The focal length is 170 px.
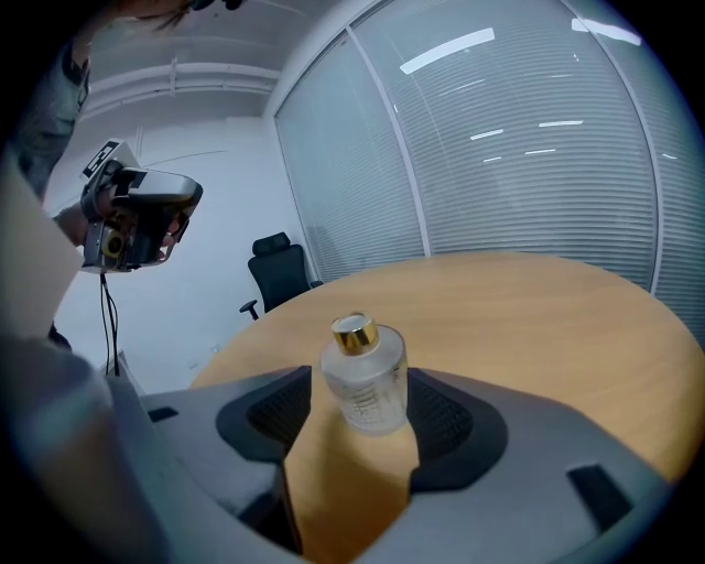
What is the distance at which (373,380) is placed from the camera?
9.1 centimetres

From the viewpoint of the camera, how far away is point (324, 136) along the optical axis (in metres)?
0.900

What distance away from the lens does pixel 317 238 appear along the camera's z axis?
1368 mm

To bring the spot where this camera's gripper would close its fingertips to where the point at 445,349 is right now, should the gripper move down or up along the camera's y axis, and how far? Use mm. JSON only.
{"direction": "down", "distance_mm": 28}

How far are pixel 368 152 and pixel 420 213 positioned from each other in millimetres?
457

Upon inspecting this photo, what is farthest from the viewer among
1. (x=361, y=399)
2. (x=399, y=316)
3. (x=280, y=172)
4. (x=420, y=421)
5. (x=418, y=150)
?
(x=280, y=172)

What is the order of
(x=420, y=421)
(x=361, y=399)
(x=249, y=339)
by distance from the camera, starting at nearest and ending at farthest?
(x=420, y=421), (x=361, y=399), (x=249, y=339)

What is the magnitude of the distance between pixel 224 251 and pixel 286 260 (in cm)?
57.5

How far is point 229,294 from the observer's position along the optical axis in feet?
4.151

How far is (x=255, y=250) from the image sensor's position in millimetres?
1351

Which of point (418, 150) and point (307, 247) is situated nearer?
point (418, 150)

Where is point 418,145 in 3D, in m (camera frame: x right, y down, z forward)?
(0.289, -0.637, 0.605)

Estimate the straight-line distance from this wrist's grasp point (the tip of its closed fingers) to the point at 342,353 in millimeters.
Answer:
7

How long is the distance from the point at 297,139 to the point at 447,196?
1257 millimetres

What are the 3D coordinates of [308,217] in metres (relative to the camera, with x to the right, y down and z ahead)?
(-0.392, -0.574, 1.336)

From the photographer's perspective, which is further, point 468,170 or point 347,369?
point 468,170

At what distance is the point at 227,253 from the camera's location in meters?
1.245

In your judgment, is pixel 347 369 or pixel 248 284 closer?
pixel 347 369

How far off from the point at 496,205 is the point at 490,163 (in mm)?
167

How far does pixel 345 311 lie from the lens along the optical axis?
15.52 inches

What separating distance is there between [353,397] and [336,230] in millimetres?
1188

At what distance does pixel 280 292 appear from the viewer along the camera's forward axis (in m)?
1.417

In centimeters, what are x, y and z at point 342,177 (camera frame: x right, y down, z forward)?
(-8.2, -68.7, 96.0)

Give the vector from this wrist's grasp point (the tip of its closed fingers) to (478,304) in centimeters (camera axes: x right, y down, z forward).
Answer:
(22.7, -1.8, 14.8)

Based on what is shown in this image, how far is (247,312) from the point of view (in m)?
1.364

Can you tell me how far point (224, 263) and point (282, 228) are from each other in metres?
0.643

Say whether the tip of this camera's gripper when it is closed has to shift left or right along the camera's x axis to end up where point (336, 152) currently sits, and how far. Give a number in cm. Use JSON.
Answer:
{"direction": "left", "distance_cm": 11.1}
